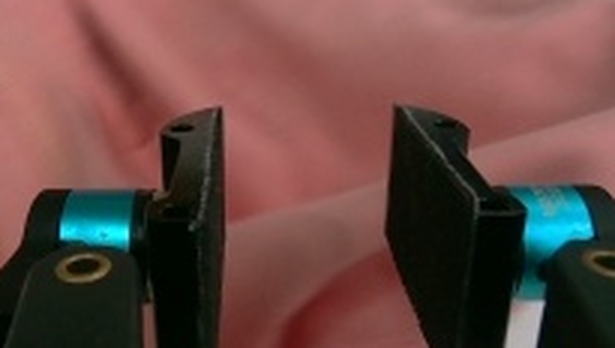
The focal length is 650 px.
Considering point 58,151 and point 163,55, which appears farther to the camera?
point 163,55

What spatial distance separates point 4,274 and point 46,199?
0.012 meters

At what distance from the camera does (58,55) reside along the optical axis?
0.641 ft

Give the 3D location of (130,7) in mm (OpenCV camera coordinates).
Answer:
(-60, -56, 215)

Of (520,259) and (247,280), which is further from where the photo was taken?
(247,280)

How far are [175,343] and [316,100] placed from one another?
12.9cm

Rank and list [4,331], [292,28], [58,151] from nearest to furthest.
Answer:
[4,331]
[58,151]
[292,28]

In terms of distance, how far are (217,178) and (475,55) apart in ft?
0.418

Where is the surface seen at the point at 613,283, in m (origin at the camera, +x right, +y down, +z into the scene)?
(0.031, 0.011, 0.071)

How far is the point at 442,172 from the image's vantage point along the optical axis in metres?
0.089

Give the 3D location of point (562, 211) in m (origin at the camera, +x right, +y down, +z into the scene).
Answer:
(0.031, 0.005, 0.084)

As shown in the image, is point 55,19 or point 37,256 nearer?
point 37,256

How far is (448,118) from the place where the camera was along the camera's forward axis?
10.2cm

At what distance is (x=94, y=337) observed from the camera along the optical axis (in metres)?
0.059

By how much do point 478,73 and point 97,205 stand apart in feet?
0.478

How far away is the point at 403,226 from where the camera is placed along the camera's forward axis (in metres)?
0.103

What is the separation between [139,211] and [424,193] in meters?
0.040

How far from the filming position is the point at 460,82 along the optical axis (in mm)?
199

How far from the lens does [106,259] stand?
0.233ft

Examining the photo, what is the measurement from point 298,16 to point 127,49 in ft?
0.180

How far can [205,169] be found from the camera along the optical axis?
0.086 metres

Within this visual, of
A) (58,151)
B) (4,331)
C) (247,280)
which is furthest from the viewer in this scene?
(58,151)

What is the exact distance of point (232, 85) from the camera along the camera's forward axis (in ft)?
0.664
